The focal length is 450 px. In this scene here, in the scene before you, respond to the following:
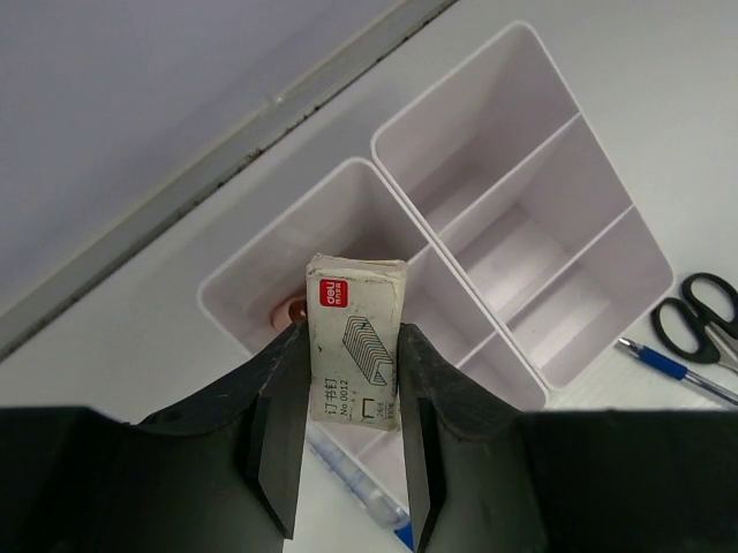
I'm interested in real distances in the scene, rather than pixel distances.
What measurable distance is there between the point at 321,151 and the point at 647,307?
238 millimetres

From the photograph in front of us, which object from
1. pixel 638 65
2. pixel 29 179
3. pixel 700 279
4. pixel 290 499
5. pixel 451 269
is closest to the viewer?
pixel 290 499

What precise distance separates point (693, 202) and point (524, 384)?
19.2 centimetres

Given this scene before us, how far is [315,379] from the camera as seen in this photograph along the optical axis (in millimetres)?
141

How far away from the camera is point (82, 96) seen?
25.1 centimetres

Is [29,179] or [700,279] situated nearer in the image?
[29,179]

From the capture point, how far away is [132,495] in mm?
47

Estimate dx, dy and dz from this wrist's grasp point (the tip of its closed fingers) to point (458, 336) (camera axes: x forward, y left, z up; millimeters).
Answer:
(150, -63, -20)

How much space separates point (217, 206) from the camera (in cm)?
33.6

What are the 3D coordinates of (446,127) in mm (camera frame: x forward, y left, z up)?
(238, -39, 82)

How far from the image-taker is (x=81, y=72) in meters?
0.24

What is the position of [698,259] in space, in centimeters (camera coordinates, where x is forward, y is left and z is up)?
(30.4, -22.2, 1.6)

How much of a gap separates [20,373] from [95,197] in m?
0.14

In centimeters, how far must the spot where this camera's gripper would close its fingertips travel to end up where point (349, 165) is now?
7.9

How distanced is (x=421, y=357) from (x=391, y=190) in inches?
4.12

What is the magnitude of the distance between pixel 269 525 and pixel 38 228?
12.24 inches

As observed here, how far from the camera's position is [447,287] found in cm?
23.8

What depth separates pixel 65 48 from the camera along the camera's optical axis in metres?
0.22

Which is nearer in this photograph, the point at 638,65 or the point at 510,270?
the point at 510,270

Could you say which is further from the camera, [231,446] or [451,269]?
[451,269]

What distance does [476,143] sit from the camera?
0.29 metres

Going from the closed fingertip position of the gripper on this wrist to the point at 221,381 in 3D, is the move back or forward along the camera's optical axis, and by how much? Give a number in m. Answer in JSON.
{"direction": "back", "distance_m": 0.054}

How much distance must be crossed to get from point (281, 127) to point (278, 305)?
167mm

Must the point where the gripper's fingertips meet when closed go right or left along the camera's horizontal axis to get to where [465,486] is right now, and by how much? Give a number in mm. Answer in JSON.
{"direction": "right", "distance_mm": 17}

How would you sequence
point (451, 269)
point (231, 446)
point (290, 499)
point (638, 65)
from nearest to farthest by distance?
point (231, 446) → point (290, 499) → point (451, 269) → point (638, 65)

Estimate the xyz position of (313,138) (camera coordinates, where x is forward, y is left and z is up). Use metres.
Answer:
(0.340, 0.045, 0.109)

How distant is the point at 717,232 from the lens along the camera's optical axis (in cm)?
30.7
